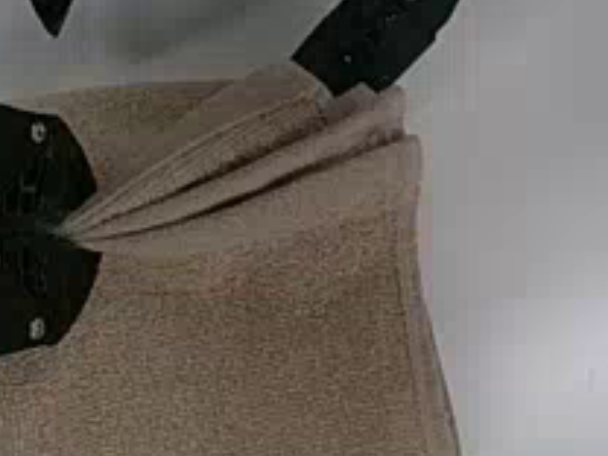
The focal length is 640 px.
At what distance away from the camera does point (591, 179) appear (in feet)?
1.042

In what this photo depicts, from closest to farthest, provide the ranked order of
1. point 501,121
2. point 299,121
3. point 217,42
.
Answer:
point 299,121, point 217,42, point 501,121

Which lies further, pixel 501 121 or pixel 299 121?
pixel 501 121

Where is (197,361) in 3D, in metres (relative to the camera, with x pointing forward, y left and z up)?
(0.251, 0.042, -0.052)

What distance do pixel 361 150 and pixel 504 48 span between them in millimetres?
98

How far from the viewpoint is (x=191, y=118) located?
9.21 inches

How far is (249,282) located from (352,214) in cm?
4.9

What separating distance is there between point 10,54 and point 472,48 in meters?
0.198

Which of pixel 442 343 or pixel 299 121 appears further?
pixel 442 343

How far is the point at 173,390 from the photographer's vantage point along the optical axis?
9.78 inches

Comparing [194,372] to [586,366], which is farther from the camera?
[586,366]

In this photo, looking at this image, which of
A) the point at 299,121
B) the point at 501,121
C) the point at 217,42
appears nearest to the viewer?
the point at 299,121

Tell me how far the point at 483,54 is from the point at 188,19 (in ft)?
0.444

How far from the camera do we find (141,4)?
0.843 feet

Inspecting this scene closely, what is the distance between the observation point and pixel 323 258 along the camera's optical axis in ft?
0.857

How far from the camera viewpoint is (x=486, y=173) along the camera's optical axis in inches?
11.94

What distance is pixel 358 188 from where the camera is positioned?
0.831 ft

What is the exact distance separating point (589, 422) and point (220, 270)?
8.85 inches

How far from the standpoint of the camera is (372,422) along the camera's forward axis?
0.274m

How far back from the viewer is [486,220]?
307 millimetres

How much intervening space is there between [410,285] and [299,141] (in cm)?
8.4

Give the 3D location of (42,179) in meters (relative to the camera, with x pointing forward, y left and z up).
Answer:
(0.172, 0.071, 0.013)

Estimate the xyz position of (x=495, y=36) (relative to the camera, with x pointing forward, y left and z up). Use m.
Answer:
(0.294, -0.090, 0.090)
